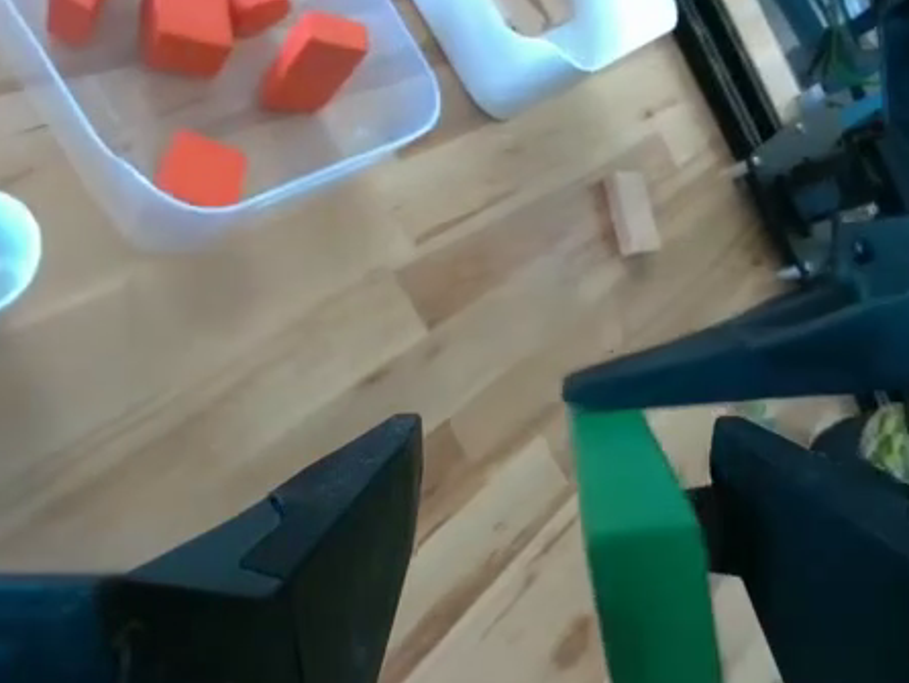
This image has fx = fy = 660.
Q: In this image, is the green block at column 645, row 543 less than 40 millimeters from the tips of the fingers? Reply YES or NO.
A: YES
